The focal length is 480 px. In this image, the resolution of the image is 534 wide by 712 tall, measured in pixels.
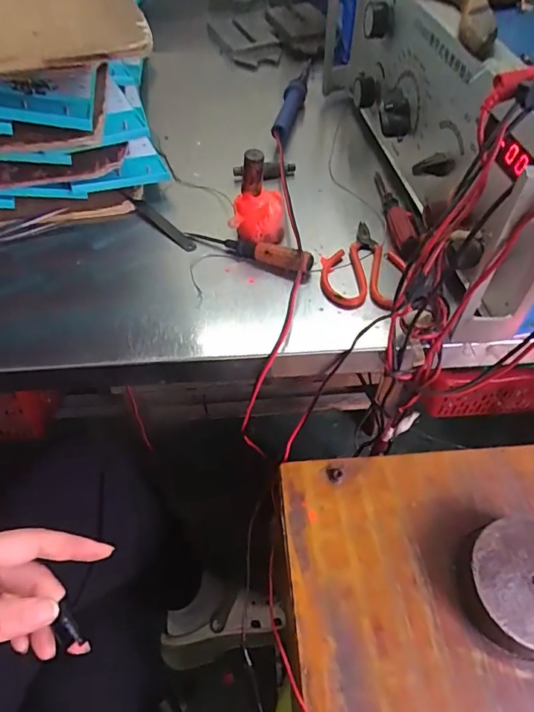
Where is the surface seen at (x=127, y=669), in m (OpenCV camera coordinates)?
(-0.141, 0.318, 0.483)

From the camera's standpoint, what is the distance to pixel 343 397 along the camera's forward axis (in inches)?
40.09

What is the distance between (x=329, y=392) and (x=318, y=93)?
57.8cm

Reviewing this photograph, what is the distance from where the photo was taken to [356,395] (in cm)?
101.6

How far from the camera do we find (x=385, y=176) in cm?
53.6

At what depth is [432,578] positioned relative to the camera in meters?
0.390

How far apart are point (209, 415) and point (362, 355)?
2.222ft

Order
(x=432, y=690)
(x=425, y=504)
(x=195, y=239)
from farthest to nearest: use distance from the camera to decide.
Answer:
1. (x=195, y=239)
2. (x=425, y=504)
3. (x=432, y=690)

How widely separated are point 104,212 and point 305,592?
1.310ft

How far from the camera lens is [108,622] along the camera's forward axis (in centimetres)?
47.4

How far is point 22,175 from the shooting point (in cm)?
43.7

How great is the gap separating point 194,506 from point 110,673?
328 millimetres

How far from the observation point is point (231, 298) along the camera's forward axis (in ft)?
1.536

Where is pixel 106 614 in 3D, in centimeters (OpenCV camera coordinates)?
(-15.9, 25.6, 47.2)

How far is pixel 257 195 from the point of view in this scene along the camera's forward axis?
0.415 meters

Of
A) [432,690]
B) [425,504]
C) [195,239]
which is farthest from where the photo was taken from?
[195,239]

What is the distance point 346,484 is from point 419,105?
0.362 m

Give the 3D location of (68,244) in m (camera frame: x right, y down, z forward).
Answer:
(-0.200, -0.112, 0.479)

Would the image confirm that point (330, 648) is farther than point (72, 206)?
No

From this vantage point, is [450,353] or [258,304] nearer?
[450,353]

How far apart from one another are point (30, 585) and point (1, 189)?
33.7cm

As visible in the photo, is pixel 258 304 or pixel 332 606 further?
pixel 258 304

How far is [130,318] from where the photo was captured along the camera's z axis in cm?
50.7
